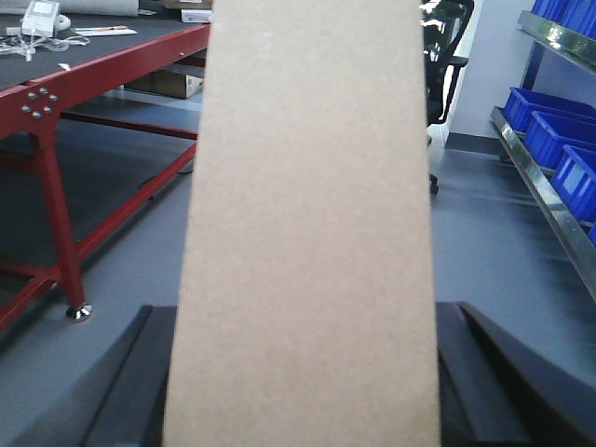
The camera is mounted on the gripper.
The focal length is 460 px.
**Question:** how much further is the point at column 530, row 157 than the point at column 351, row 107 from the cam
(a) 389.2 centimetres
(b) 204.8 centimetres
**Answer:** (b)

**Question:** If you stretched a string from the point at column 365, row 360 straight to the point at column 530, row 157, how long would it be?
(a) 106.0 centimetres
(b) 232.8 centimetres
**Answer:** (b)

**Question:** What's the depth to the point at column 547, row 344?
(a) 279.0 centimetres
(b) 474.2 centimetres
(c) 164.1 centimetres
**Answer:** (c)

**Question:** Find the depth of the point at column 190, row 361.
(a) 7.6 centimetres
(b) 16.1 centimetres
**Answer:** (a)

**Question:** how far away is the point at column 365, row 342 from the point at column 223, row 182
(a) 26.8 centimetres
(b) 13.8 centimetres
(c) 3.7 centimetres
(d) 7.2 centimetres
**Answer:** (c)

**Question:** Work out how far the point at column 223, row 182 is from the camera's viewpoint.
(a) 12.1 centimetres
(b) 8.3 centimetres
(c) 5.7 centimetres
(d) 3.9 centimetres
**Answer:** (b)

